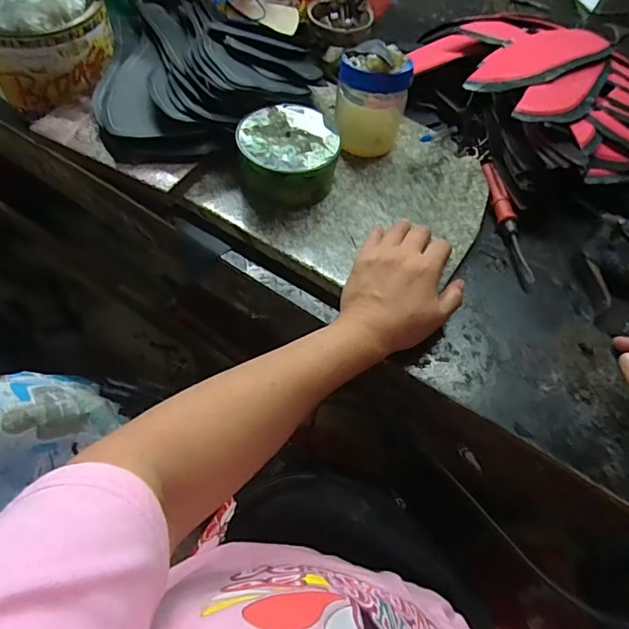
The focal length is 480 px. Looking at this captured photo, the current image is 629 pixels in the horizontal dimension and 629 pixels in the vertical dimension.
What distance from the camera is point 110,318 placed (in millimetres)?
1295

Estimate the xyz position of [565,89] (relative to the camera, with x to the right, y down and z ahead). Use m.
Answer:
(0.274, -0.246, 0.530)

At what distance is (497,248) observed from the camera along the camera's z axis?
0.520 metres

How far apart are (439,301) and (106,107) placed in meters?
0.385

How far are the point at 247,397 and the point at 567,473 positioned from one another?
10.67 inches

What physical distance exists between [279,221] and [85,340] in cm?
94.8

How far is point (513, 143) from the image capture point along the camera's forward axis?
54.5 cm

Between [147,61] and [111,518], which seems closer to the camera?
[111,518]

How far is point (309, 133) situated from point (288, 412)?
29.0 centimetres

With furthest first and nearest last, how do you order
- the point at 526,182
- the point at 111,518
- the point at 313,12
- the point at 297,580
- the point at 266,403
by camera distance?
the point at 313,12 > the point at 526,182 > the point at 266,403 > the point at 297,580 > the point at 111,518

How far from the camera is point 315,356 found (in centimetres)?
36.4

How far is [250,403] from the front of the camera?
0.319 metres

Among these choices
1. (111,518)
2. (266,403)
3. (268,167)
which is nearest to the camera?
(111,518)

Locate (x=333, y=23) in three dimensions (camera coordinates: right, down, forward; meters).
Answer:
(0.024, -0.363, 0.603)

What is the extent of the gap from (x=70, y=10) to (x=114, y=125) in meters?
0.150

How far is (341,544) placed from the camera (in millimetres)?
420

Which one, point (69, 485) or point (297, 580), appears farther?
point (297, 580)

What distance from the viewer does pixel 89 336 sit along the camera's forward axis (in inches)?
49.49

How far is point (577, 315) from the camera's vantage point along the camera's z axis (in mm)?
478

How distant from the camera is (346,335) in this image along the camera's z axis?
38.8 cm

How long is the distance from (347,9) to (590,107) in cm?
32.9

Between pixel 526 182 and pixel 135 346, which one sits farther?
pixel 135 346

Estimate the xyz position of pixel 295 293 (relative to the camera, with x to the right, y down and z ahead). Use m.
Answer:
(-0.019, -0.020, 0.469)
